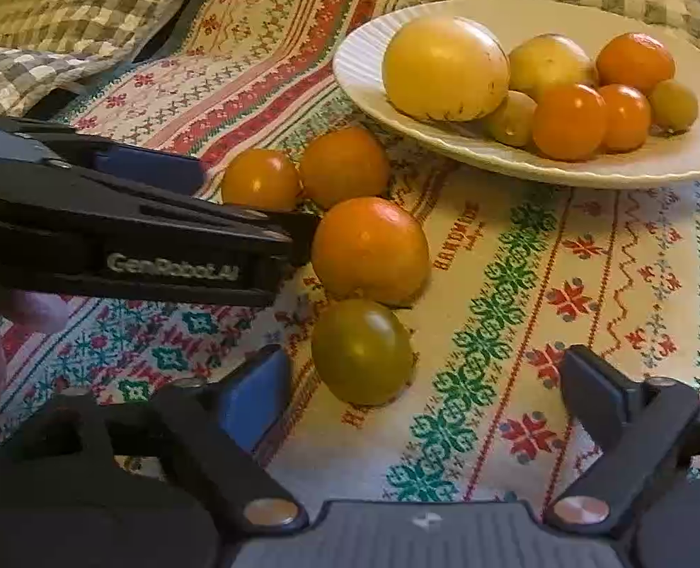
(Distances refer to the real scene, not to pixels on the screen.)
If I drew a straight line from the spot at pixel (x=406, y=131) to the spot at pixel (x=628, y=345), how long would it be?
0.108 metres
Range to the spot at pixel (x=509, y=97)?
0.216 metres
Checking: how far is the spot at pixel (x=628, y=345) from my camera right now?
0.160 metres
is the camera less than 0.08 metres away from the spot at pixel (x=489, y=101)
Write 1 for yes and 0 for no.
0
